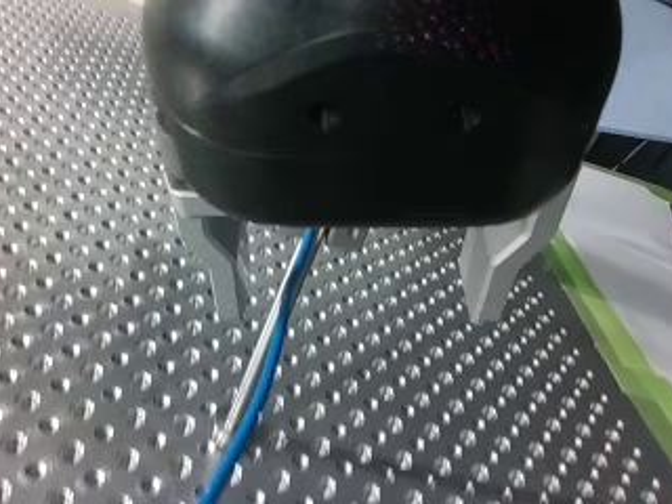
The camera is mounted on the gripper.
Tell me which of pixel (30,269) and the thin metal rod located at (244,391) sits nearer to the lens.

the thin metal rod located at (244,391)

Tell me which of pixel (349,286) and pixel (124,406) sits nearer to the lens.

pixel (124,406)

How far does the camera sit from pixel (406,431)?

302 mm

Pixel (402,412) — depth?

317 mm

Straight-line distance, pixel (124,406) to the thin metal rod located at (244,391)?

49 mm

how far is pixel (402,412) from pixel (259,305) in real life

93 mm

Please tell me the depth of pixel (523,479) as seen from the camera.

306 mm

distance camera pixel (259,305)

340 mm

